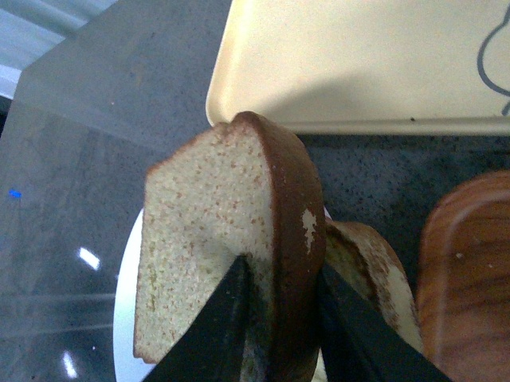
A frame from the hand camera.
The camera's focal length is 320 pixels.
Ignoring sideways offset, the slice located at (203, 239) is ahead of the fingertips along the gripper's pointing direction by 14 millimeters.
The arm's lateral step to align the jaws with the slice located at (203, 239) is 26 millimeters to the left.
